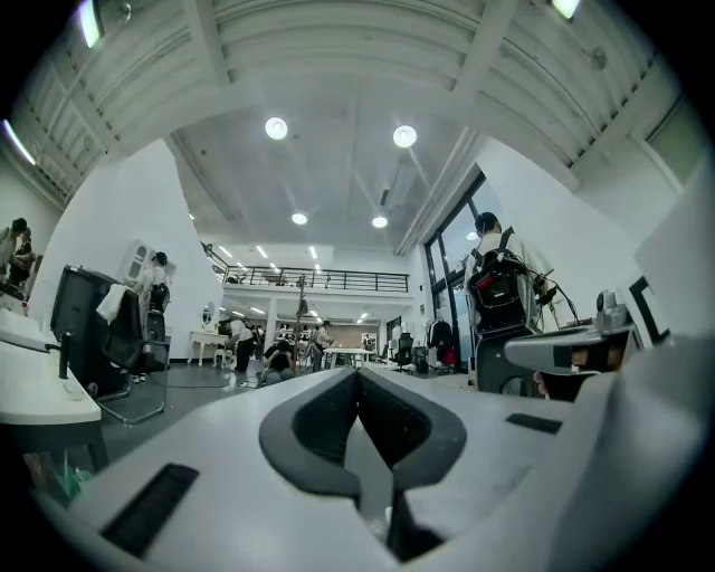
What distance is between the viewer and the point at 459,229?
4321 mm

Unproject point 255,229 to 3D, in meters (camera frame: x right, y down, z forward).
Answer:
(-4.531, -2.491, 6.693)

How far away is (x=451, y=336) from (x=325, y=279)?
5008 mm

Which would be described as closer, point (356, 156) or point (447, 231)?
point (356, 156)

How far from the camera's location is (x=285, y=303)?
20.189 feet

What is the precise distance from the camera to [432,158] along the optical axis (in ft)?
11.99

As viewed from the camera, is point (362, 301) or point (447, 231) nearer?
point (447, 231)

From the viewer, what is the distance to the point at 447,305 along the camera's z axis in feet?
15.67

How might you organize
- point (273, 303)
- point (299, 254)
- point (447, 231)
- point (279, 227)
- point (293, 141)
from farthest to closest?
point (299, 254)
point (279, 227)
point (273, 303)
point (447, 231)
point (293, 141)

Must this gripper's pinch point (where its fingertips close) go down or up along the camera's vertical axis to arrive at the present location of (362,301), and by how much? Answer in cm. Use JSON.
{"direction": "down", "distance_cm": 54.4}

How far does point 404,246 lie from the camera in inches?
263.24

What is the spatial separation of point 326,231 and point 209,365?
5.99 m

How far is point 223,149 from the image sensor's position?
3.48 metres

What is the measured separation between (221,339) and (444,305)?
636.0cm

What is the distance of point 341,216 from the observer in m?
6.07

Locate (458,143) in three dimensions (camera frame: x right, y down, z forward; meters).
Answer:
(2.359, -3.294, 2.876)

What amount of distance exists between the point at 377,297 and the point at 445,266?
2.70m

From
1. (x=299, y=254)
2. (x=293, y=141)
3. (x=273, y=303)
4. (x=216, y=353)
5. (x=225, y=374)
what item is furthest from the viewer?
(x=299, y=254)

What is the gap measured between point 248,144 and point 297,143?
5.026 feet

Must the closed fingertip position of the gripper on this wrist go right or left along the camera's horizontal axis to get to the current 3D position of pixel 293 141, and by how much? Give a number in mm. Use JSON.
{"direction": "left", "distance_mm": 1732}

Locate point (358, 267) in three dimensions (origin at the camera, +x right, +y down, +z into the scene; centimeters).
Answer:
(5.1, -74.6, 705.9)

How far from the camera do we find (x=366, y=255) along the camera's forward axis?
7.26 metres

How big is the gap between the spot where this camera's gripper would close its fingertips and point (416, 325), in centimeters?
647.4

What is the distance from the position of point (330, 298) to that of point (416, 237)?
3976 mm

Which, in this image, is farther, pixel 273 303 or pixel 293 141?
pixel 273 303

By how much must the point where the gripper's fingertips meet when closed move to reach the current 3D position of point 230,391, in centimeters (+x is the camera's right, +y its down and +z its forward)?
(-181.0, 147.1, 173.6)

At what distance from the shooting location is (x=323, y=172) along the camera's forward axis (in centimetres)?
453.1
